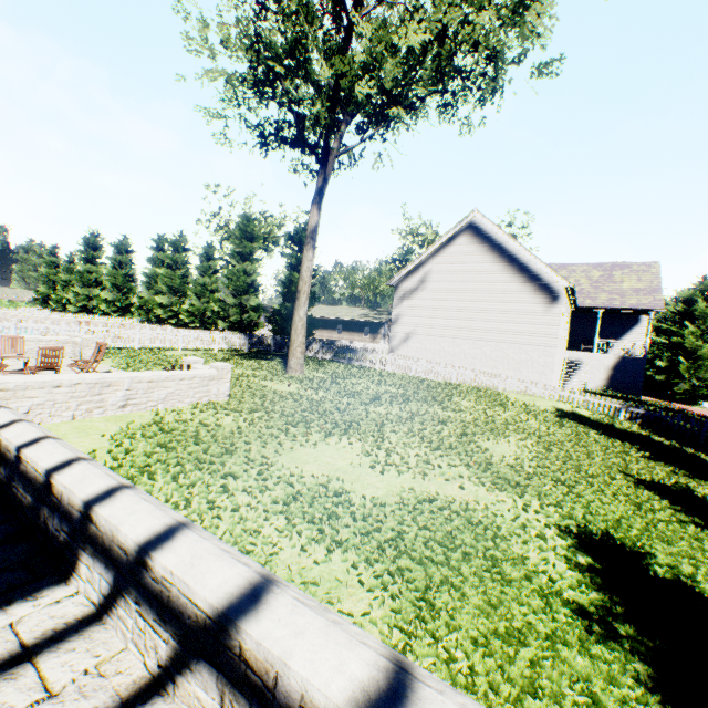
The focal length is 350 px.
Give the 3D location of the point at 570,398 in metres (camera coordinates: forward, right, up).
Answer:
(17.06, 10.42, -2.16)

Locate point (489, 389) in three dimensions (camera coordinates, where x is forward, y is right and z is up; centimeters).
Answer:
(1862, 713, -189)

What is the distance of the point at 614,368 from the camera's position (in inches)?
1023

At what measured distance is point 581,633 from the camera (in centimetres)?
351

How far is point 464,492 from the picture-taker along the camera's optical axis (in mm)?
6219

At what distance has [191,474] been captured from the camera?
5285 millimetres

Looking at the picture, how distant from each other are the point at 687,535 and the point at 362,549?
6141mm

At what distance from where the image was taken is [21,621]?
96.4 inches

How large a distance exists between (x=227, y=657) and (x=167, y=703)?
26.6 inches

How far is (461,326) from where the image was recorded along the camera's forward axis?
22.1 metres

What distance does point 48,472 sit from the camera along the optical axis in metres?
3.06

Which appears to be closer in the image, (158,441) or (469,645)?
(469,645)

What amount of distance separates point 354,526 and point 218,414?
5.19 m

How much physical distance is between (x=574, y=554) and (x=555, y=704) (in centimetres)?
262

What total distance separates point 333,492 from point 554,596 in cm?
298

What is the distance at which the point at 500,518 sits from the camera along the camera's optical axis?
5629mm

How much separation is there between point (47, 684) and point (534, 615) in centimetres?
406

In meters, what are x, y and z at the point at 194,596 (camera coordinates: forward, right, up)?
(1.89, -0.86, -1.30)

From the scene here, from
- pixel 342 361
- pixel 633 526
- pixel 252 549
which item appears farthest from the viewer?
pixel 342 361

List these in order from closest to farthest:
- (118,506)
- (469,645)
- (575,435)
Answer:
(118,506) → (469,645) → (575,435)

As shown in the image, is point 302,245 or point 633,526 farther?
point 302,245

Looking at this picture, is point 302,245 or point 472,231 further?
point 302,245

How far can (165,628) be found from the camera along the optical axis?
6.86 ft
